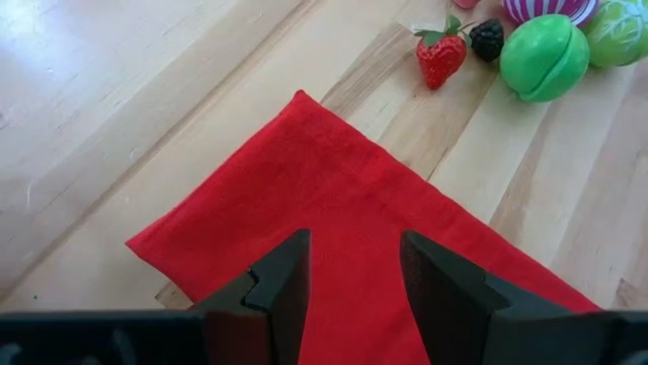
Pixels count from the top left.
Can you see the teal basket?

No.

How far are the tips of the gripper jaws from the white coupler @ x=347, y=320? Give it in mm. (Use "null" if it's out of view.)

null

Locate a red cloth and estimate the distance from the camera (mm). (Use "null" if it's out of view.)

x=334, y=223, 190 mm

